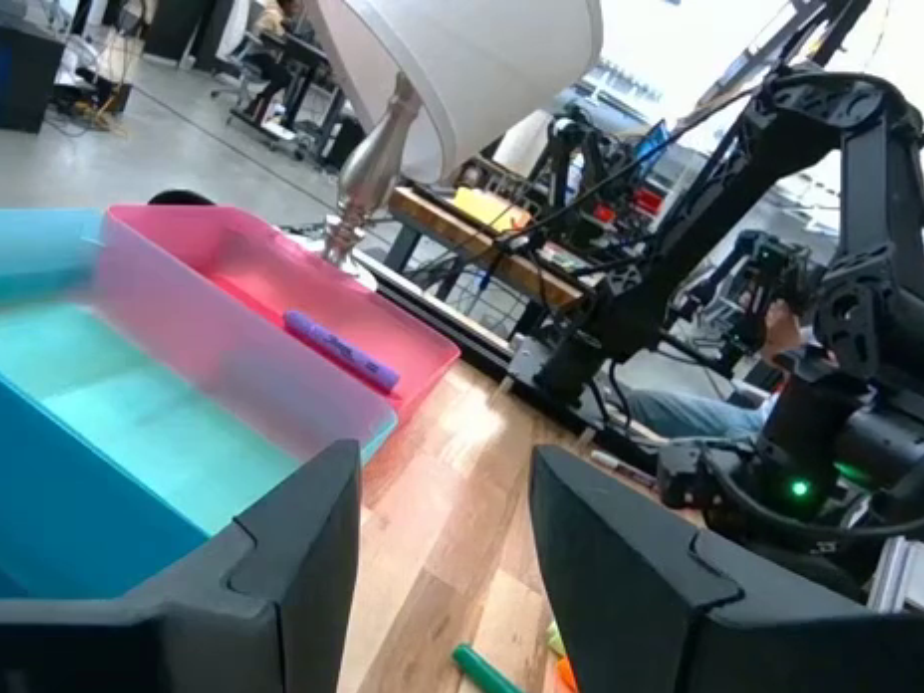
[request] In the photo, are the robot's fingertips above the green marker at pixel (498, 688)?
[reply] yes
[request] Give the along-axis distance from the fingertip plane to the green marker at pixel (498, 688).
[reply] ~150 mm
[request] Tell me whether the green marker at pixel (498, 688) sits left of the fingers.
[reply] no
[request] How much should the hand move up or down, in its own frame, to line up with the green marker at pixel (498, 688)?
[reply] down: 206 mm
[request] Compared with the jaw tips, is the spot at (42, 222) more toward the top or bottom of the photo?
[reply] top
